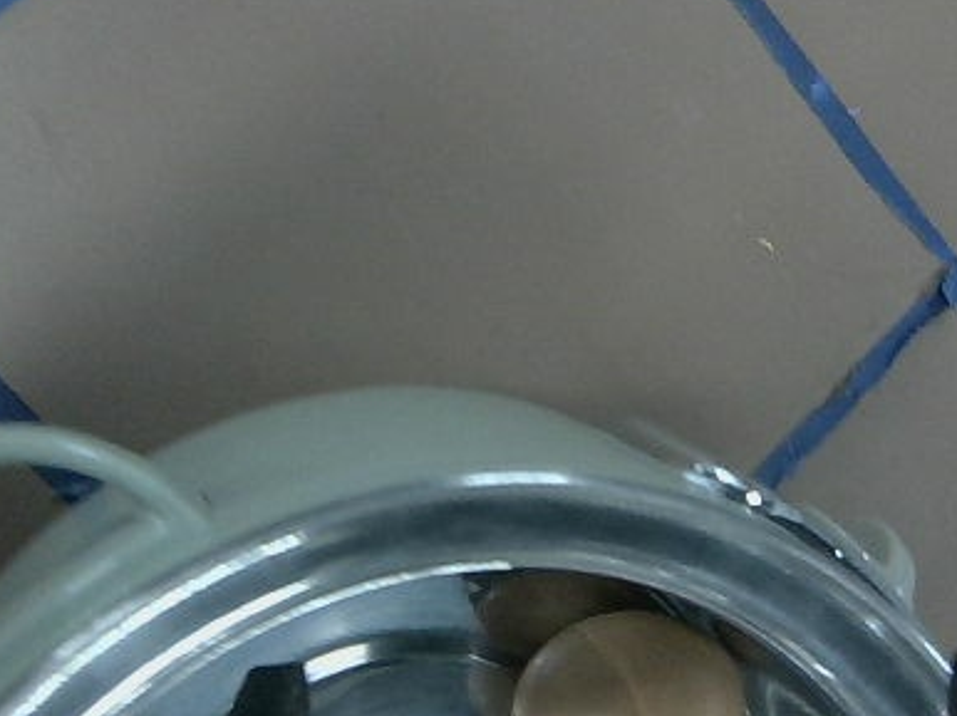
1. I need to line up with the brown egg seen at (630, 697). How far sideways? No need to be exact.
Right by 10 mm
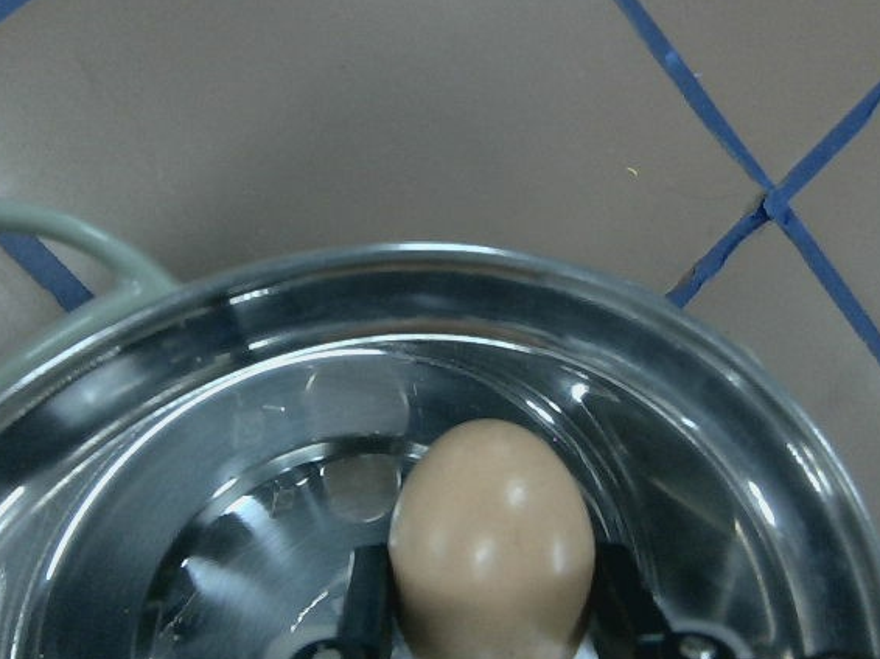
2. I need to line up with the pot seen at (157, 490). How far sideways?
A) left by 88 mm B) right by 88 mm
A) left by 88 mm
